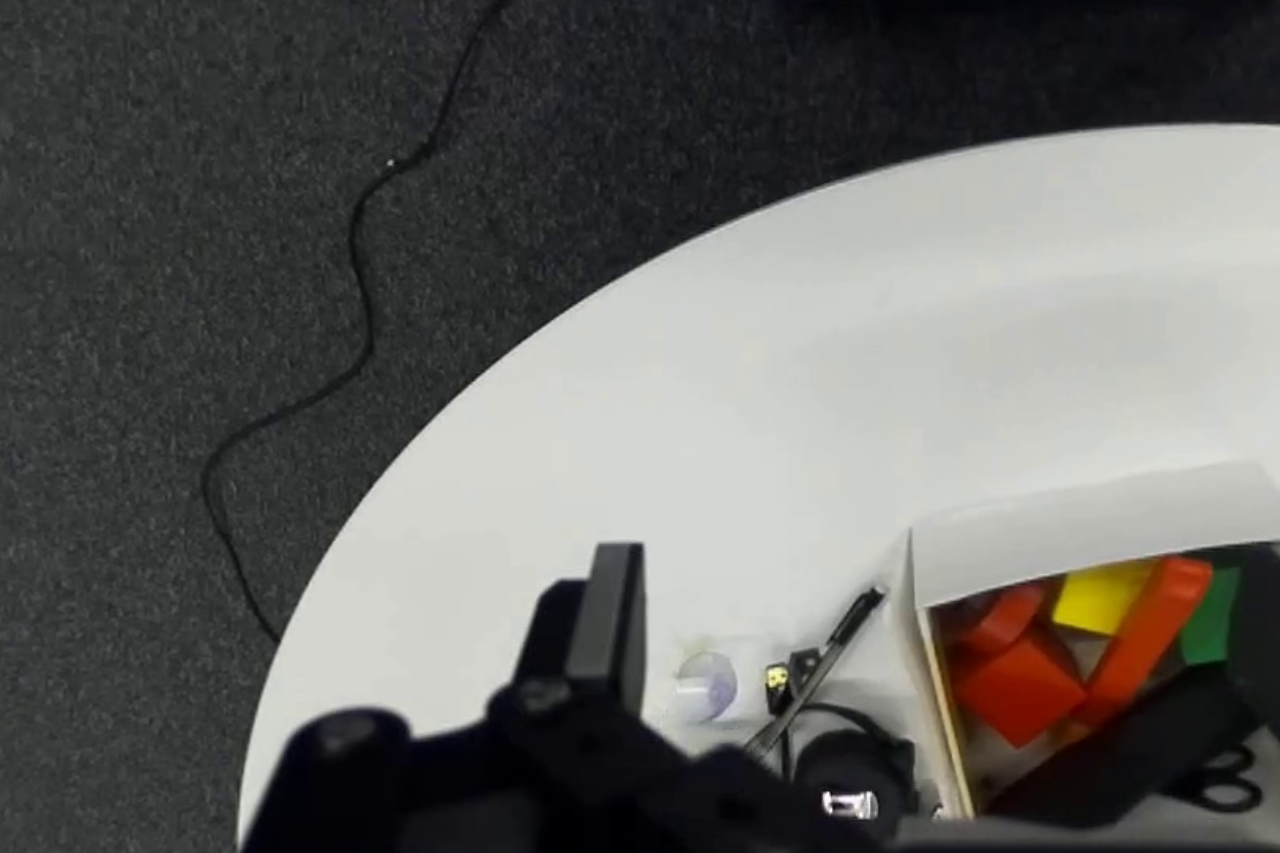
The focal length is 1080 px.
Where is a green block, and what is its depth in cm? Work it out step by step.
Pixel: (1203, 639)
Opposite edges: (1199, 664), (1215, 571)
Size in the image = √((1215 - 1199)² + (664 - 571)²) = 94 px
Actual size ≈ 4.9 cm
Depth = focal length × actual size / size in the image = 1080 × 4.9 / 94 = 56.3 cm
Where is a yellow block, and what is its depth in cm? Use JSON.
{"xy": [1097, 592], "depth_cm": 53.9}
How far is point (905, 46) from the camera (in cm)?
119.9
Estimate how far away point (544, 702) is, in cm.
11.3
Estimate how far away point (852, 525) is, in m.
0.604
